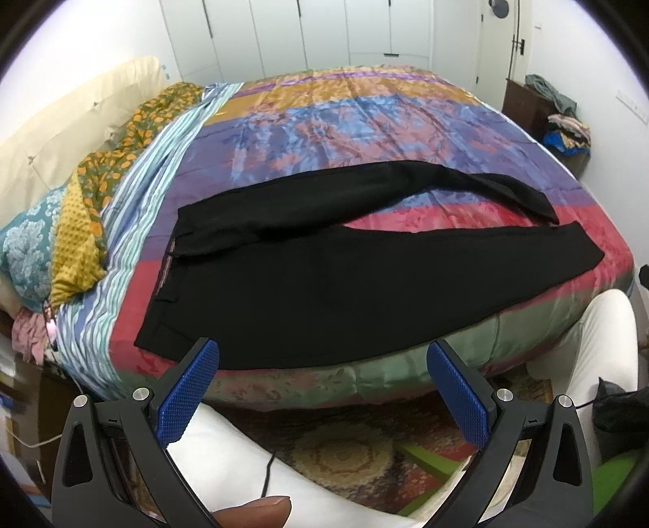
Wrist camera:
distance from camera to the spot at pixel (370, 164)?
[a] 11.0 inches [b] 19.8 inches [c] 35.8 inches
[b]
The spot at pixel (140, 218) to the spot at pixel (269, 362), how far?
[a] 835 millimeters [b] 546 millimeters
[b]
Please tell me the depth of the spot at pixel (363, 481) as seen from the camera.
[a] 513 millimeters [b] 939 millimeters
[a]
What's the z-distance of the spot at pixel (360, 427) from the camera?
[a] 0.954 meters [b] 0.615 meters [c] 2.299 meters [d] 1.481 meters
[b]
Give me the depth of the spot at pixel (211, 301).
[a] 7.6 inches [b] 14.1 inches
[b]
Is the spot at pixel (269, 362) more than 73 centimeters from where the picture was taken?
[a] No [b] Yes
[a]
